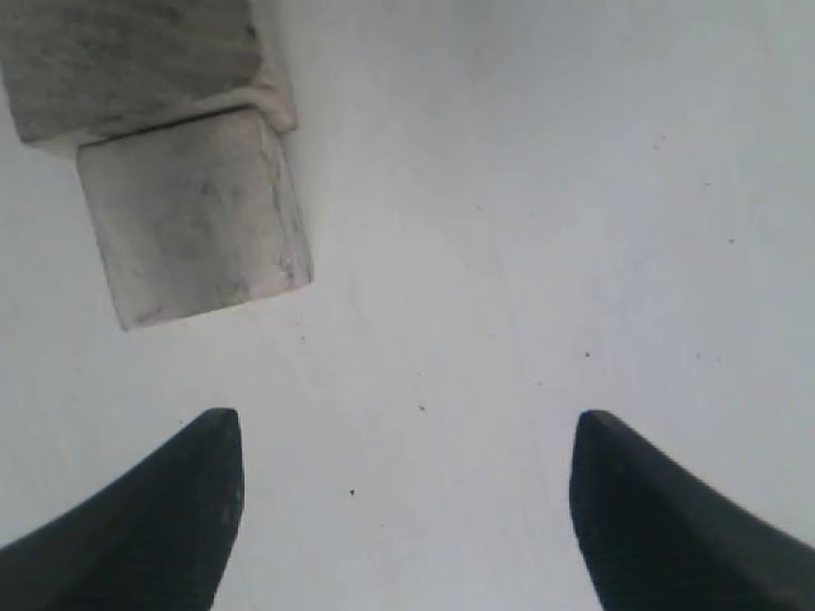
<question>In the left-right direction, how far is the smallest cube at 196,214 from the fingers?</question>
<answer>Left by 42 millimetres.</answer>
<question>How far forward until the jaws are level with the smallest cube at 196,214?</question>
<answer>About 26 millimetres.</answer>
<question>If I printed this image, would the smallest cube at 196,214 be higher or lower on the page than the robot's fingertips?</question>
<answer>Higher.</answer>
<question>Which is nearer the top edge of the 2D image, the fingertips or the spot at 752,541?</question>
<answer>The fingertips.</answer>
